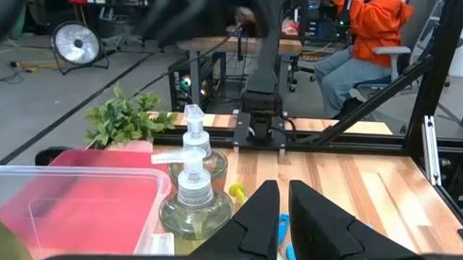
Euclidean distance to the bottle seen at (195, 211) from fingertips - 13.8 centimeters.
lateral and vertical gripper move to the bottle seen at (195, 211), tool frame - Left: 5.7 centimeters, down: 7.2 centimeters.
